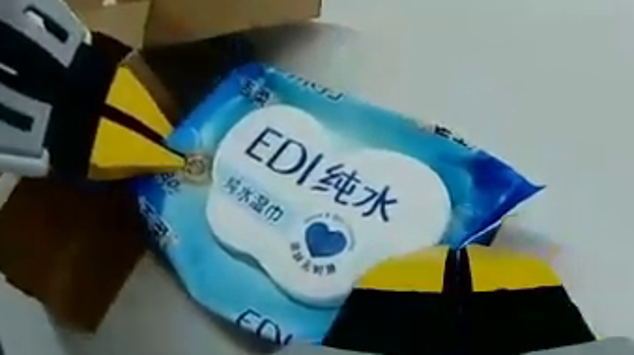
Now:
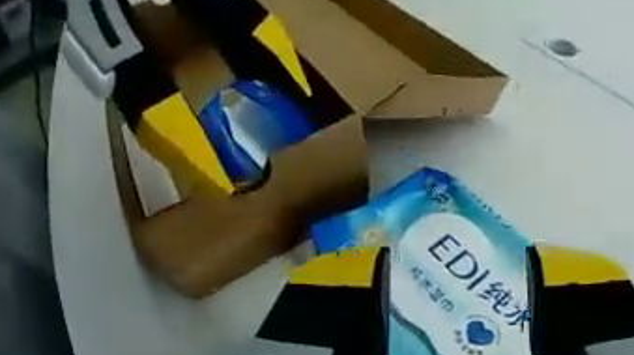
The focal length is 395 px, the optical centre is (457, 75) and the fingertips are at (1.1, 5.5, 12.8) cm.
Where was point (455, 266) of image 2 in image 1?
[278, 161]
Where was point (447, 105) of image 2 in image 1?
[256, 16]
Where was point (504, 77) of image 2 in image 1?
out of view
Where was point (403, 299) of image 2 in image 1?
[223, 223]
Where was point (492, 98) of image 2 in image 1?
out of view
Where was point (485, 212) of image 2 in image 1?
[307, 91]
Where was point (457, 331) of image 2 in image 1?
[294, 244]
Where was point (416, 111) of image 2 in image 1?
[210, 28]
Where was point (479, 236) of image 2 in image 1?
[307, 119]
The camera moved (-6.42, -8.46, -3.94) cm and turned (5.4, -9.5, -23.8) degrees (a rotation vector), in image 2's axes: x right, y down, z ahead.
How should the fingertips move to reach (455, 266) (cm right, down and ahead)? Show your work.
Match in image 1: (278, 161)
Lens distortion: too large to triangulate
Depth by eye ≈ 20.7 cm
Right of the camera ≈ -0.1 cm
Down from the camera ≈ 10.9 cm
Offset = (right, down, depth) - fingertips = (-0.1, 10.9, 20.7) - (1.1, 5.5, 12.8) = (-1.2, 5.4, 7.9) cm
Between the fingers? no
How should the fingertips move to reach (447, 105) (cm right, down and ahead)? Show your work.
Match in image 1: (256, 16)
Lens distortion: too large to triangulate
Depth by eye ≈ 29.0 cm
Right of the camera = (x - centre x) · depth / focal length = (447 - 457) · 29.0 / 395 = -0.7 cm
Down from the camera = (y - centre y) · depth / focal length = (105 - 75) · 29.0 / 395 = 2.2 cm
Offset = (right, down, depth) - fingertips = (-0.7, 2.2, 29.0) - (1.1, 5.5, 12.8) = (-1.8, -3.3, 16.2) cm
Between the fingers? no
